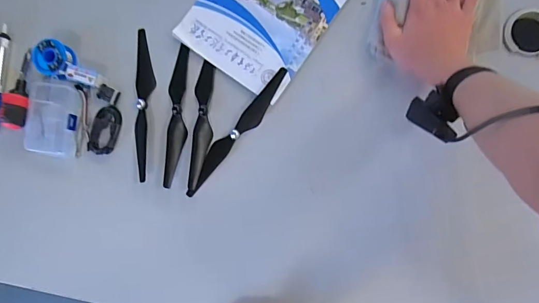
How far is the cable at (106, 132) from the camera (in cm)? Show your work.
Edge pixels: (112, 104), (98, 155)
Physical size ≈ 8.2 cm
Size in pixels = √((112 - 98)² + (155 - 104)²) = 53 px
Focal length ≈ 380 px
Distance from the camera = focal length · physical size / size in pixels = 380 · 8.2 / 53 = 58.8 cm
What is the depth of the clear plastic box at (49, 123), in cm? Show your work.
Edge pixels: (53, 79), (54, 156)
Physical size ≈ 12.1 cm
Size in pixels = √((54 - 53)² + (156 - 79)²) = 77 px
Distance from the camera = focal length · physical size / size in pixels = 380 · 12.1 / 77 = 59.7 cm
